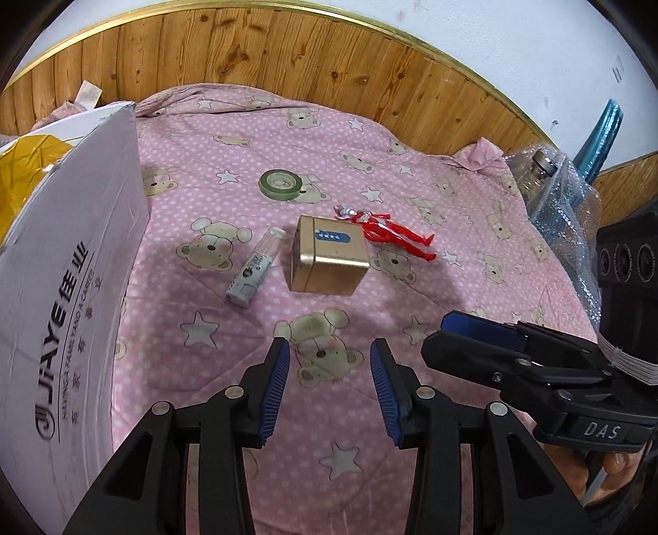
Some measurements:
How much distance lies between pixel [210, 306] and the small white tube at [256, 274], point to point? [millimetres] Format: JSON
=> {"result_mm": 44}
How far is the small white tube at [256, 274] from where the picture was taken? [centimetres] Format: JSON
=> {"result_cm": 19.2}
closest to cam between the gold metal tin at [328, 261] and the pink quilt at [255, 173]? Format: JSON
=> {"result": "gold metal tin"}
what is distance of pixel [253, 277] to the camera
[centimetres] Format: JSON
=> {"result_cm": 18.9}
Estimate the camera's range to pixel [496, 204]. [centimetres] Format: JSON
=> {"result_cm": 43.0}
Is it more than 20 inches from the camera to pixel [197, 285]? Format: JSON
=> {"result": false}
